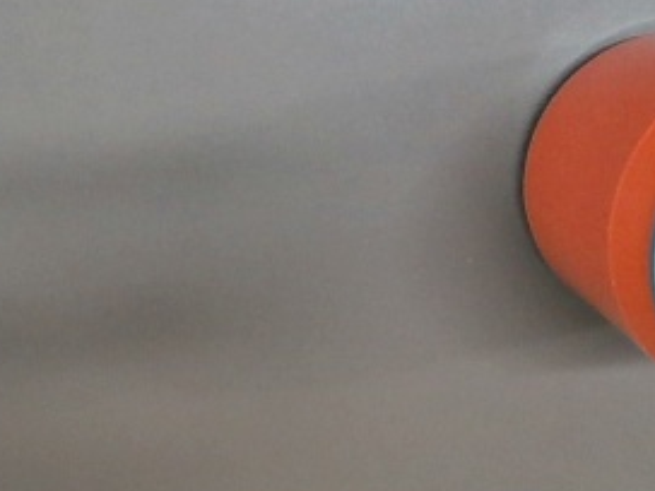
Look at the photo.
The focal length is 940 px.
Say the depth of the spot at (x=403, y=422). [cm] It's roughly 65.9 cm from the lens.
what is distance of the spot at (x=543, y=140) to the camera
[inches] Depth: 22.9 in.
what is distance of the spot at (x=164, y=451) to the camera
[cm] The depth is 65.9 cm.
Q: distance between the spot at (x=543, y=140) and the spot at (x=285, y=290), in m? That's roughly 0.193 m.
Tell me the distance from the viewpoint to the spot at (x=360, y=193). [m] Roughly 0.619 m from the viewpoint.
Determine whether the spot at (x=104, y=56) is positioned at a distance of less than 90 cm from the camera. Yes.
